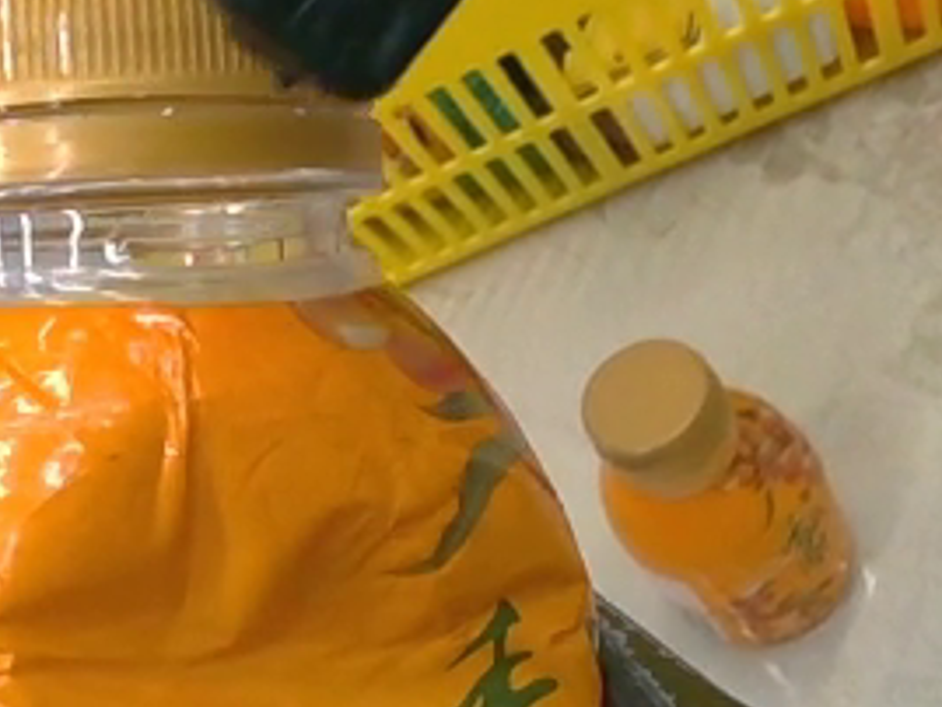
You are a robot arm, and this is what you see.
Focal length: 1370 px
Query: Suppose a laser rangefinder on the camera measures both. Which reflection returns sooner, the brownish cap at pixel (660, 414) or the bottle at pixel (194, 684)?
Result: The bottle.
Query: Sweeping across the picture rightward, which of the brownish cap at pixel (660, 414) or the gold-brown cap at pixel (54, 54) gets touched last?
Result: The brownish cap.
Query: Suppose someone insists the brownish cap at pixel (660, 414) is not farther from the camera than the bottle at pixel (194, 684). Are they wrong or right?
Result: Wrong.
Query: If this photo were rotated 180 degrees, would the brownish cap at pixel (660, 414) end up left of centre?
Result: Yes.
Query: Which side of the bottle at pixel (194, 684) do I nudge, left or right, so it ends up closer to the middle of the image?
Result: Left.
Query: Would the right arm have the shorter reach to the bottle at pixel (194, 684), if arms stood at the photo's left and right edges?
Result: No.
